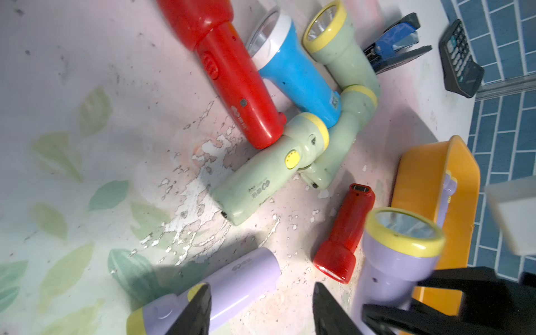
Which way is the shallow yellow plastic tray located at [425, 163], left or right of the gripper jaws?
right
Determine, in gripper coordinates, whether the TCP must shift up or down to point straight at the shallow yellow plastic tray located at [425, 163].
down
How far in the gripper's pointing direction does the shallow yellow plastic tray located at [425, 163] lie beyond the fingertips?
22.0 centimetres
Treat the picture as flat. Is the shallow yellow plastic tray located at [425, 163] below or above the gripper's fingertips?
above
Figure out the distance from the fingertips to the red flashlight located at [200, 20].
15.5 centimetres
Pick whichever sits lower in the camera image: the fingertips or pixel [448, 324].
pixel [448, 324]
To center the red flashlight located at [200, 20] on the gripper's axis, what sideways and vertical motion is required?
left 4.0 centimetres, up 11.9 centimetres
